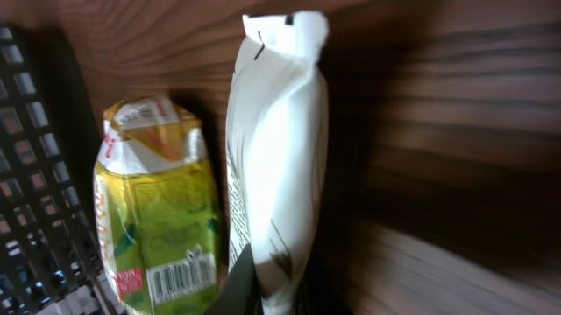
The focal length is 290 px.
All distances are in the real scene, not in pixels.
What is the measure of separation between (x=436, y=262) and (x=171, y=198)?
11.7 centimetres

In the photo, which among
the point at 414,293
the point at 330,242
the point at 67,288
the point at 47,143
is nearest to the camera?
the point at 414,293

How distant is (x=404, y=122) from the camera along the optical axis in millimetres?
80

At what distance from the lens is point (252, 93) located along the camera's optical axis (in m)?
0.079

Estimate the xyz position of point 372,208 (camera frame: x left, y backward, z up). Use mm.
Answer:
(-32, -97, -18)

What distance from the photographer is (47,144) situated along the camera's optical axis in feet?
1.056

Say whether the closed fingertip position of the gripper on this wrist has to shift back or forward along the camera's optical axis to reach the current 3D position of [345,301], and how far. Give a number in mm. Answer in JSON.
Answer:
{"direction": "forward", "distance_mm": 27}

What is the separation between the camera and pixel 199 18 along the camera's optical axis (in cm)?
13.2

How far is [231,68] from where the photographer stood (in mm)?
127

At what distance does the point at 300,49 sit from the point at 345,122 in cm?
3.6

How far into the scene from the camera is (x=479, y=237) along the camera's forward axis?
76mm

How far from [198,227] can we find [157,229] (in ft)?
0.072

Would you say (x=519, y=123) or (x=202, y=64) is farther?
(x=202, y=64)

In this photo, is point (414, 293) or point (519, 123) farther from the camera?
point (414, 293)

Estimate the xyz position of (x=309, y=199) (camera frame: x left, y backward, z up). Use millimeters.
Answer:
(-8, -67, -10)

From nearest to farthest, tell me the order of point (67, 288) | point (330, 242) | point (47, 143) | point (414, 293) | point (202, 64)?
1. point (414, 293)
2. point (330, 242)
3. point (202, 64)
4. point (47, 143)
5. point (67, 288)

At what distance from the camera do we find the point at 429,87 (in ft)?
0.240

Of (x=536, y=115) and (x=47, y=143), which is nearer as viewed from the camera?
(x=536, y=115)

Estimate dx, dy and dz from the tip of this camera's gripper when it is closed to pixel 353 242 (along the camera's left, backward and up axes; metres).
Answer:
(-0.029, -0.013, 0.002)

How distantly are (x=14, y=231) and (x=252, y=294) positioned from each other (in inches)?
15.47

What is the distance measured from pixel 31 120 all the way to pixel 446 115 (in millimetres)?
387

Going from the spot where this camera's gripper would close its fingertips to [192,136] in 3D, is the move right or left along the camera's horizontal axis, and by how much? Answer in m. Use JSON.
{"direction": "left", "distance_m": 0.040}

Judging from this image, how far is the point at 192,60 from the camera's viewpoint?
0.484ft

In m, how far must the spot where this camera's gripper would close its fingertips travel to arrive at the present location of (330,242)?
0.031

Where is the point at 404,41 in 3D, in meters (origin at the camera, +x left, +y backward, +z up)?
(-0.033, -0.074, 0.030)

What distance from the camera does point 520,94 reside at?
0.061 meters

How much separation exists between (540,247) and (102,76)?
315 millimetres
